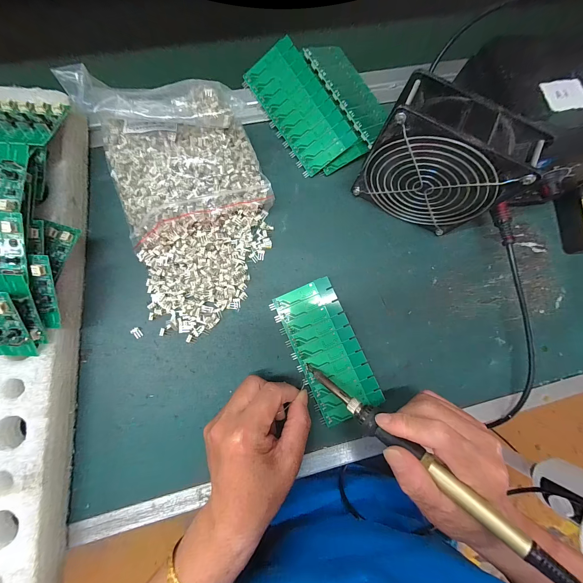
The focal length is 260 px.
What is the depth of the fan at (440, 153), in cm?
24.7
